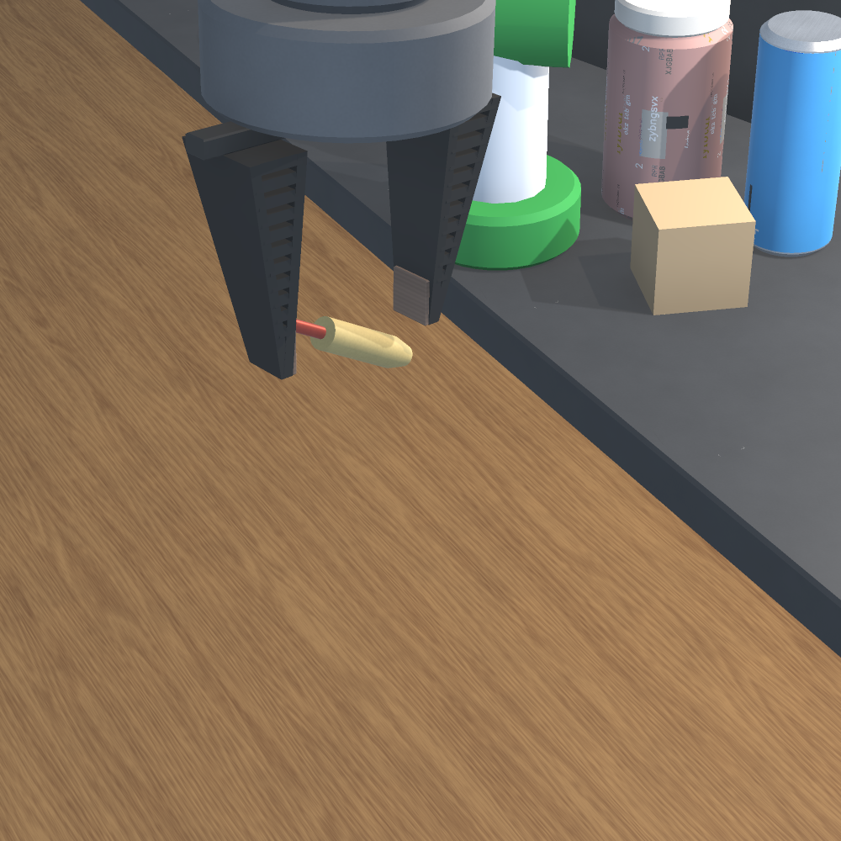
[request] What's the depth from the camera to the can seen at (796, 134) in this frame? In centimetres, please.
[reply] 106.2 centimeters
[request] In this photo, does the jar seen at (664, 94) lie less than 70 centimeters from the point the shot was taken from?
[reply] no
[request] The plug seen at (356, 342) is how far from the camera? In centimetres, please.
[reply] 58.4 centimeters
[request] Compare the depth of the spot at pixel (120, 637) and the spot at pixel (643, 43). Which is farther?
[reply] the spot at pixel (120, 637)
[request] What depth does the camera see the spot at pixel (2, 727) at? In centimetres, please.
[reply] 168.5 centimeters
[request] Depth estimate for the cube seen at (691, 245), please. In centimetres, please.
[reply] 103.7 centimeters
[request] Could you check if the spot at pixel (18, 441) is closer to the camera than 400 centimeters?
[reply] yes
